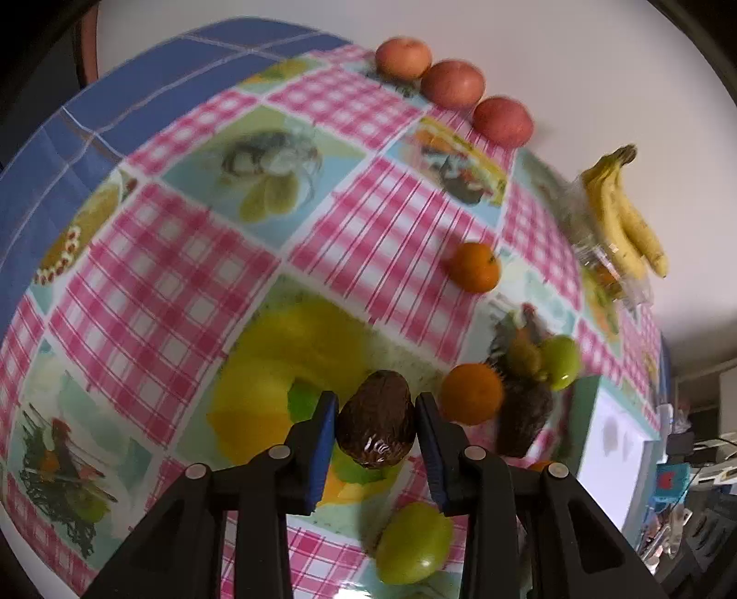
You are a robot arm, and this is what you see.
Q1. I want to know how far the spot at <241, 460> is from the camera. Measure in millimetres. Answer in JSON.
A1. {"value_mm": 117}

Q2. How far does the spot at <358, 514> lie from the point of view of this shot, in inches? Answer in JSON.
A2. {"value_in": 5.0}

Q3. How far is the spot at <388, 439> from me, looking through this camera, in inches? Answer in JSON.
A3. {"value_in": 3.9}

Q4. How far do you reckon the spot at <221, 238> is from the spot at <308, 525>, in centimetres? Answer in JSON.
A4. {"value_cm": 16.5}

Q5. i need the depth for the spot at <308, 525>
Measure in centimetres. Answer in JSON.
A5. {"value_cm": 11.7}

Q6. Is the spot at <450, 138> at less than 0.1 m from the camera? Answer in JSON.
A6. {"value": false}

